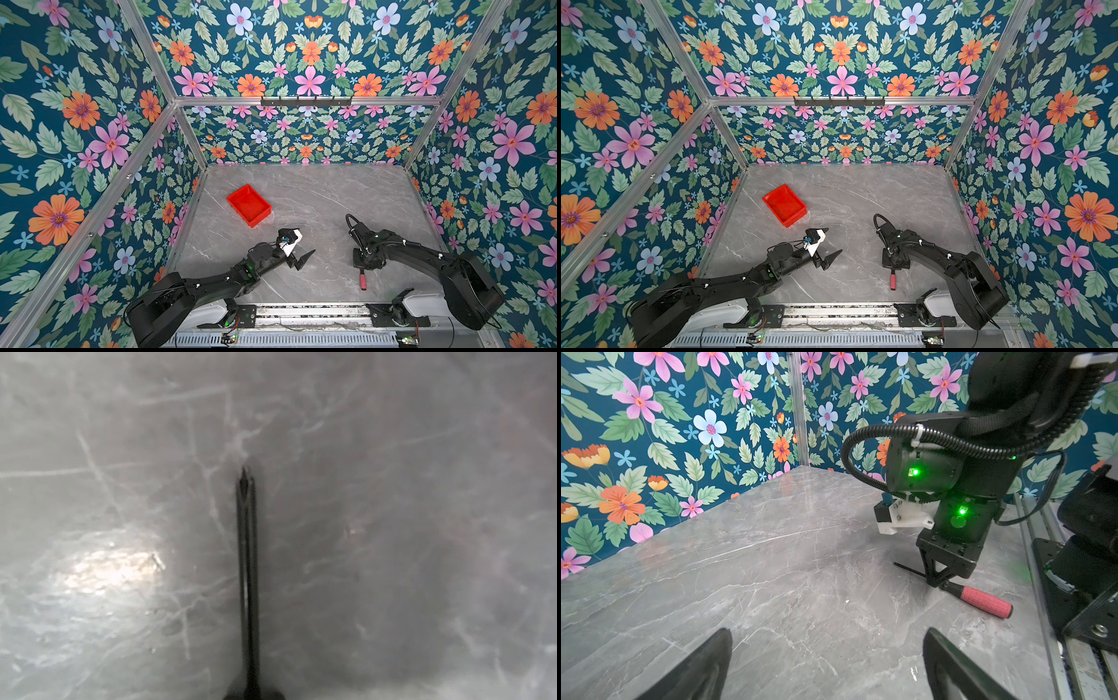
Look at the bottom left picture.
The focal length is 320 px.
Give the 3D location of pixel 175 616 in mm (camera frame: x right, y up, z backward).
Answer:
(-26, -22, -80)

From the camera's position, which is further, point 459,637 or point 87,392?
point 459,637

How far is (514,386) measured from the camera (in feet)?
0.22

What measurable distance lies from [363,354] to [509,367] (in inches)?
1.10

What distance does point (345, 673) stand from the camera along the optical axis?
91 millimetres

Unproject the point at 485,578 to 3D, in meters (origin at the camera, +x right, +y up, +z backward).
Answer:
(0.049, -0.012, -0.083)

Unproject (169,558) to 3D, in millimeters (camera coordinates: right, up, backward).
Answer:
(-26, -7, -74)

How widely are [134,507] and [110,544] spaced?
11mm

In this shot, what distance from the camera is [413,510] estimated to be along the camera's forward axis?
0.246 feet

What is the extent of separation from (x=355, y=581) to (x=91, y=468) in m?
0.07

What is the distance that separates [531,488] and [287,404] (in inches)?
2.19

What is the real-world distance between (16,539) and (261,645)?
0.06 metres

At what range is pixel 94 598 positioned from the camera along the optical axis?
0.08 meters

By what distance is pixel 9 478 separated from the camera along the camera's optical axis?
0.06 metres

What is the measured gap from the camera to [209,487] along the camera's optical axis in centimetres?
6.9

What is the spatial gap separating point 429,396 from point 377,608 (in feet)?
0.15

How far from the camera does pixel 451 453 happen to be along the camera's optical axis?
0.07 metres

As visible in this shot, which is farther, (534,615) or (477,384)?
(534,615)

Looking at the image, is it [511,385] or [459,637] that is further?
[459,637]

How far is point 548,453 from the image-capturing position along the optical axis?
2.87 inches

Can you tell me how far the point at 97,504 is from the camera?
68 mm
